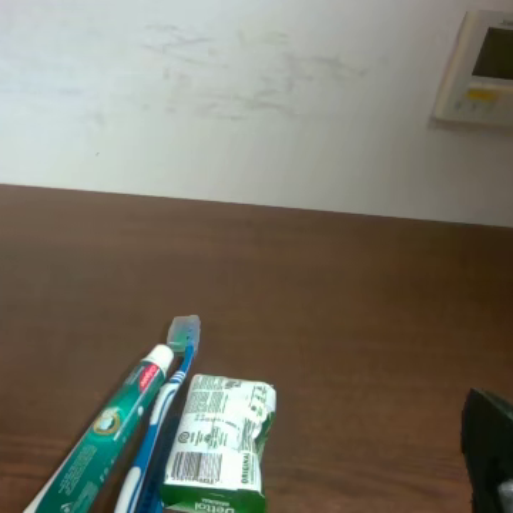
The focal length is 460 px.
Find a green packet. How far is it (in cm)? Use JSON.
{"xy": [213, 475], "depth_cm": 23.6}
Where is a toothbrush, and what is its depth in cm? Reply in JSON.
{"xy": [187, 325], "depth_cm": 36.8}
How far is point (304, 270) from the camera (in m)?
0.498
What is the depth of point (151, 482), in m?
0.252
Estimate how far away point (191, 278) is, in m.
0.459
